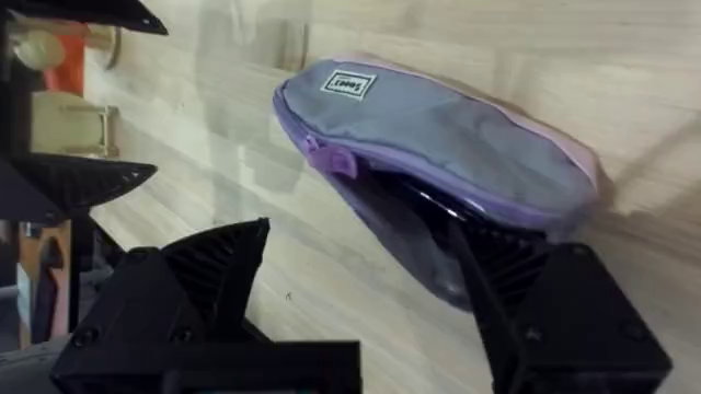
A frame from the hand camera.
point column 684, row 293 distance from viewpoint: 8 inches
distance from camera to point column 331, row 236: 15 inches
depth to point column 314, row 99: 11 inches
deeper of point column 118, row 229 and point column 195, row 139: point column 118, row 229
point column 581, row 41 observed depth: 9 inches
point column 434, row 25 distance from lens: 11 inches
estimated 3D distance, point column 195, row 139 to point column 434, row 25: 14 inches
